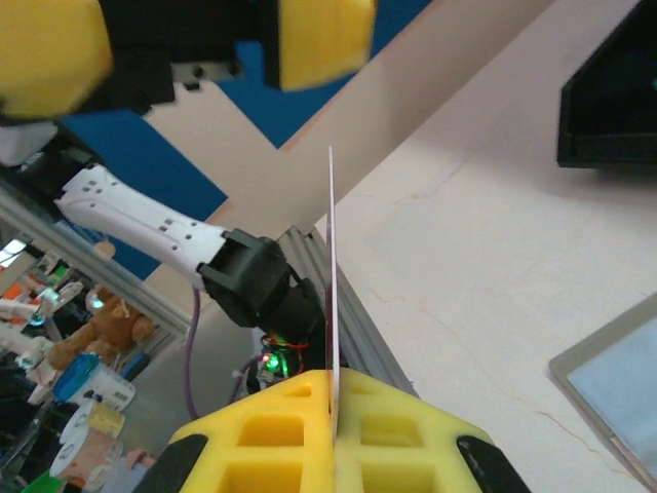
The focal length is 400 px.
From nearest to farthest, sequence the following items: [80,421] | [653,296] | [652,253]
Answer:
[653,296] → [652,253] → [80,421]

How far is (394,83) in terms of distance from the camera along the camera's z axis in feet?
2.363

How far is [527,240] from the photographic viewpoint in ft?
1.179

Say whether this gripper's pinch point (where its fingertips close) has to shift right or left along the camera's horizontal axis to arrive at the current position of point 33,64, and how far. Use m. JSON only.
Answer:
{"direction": "left", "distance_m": 0.069}

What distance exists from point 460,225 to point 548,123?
0.517 ft

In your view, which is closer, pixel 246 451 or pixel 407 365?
pixel 246 451

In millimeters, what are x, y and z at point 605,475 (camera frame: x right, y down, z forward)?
(149, 122, 213)

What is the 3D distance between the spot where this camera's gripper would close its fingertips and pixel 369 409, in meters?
0.023

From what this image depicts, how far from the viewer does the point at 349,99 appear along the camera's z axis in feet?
2.334

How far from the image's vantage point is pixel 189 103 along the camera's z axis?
2.134 ft

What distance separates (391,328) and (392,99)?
1.576 feet

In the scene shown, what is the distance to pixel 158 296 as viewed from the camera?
774mm

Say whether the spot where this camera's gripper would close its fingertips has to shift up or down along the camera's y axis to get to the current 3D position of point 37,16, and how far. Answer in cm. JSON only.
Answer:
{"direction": "up", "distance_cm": 8.4}

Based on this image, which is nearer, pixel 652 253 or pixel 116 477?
pixel 652 253

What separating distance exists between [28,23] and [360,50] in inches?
4.18

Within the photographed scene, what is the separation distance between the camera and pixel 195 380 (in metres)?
0.625

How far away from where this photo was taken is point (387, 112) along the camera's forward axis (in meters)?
0.737

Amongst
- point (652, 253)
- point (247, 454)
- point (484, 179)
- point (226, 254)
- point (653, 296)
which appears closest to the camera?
point (247, 454)

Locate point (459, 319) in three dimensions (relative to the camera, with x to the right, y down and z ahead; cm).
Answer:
(11.6, 6.4, 35.2)

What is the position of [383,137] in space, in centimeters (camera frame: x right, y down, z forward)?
(10.6, -20.4, 75.2)

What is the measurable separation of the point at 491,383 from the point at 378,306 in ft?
0.542

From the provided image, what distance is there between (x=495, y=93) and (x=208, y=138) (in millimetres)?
457

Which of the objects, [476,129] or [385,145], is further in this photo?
[385,145]

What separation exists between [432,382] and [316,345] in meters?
0.168

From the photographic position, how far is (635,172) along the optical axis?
0.325 meters

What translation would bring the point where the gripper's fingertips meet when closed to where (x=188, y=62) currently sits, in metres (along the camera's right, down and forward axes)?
(-0.066, -0.121, 0.095)

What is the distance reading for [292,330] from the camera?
1.521ft
